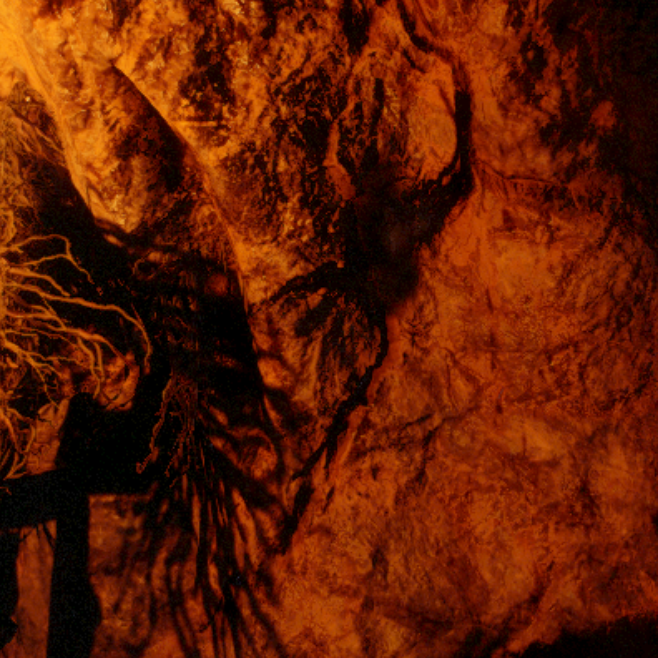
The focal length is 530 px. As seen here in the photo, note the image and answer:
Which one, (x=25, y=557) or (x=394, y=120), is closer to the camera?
(x=394, y=120)

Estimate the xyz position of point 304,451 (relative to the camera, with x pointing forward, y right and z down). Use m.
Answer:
(1.70, -0.06, 0.36)

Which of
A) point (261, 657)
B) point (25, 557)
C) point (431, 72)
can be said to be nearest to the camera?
point (431, 72)

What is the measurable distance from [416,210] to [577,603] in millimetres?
1166

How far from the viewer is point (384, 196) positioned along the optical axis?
163 centimetres

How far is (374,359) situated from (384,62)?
0.92 m

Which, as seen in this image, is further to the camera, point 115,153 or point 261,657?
point 261,657

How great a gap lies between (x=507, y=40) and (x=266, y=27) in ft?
2.30

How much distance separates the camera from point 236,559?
6.13 ft

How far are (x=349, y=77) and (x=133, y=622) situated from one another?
80.5 inches

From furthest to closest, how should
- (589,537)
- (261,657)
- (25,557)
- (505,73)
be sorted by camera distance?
(25,557) > (261,657) > (589,537) > (505,73)

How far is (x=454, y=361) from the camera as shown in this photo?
1640 mm

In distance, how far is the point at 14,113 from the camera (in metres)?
1.93

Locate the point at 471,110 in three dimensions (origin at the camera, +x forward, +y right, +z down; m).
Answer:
(1.39, 0.40, -0.62)

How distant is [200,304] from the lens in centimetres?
173

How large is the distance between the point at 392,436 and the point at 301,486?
31cm

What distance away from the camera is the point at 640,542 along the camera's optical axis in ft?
4.26

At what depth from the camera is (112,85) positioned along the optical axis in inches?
62.6

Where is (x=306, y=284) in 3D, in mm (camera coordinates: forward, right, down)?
(1600, -59, -138)

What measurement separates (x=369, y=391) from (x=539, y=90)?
994mm

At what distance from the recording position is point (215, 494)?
1.98 m

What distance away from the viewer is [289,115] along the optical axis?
4.90 ft

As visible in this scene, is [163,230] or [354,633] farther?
[163,230]
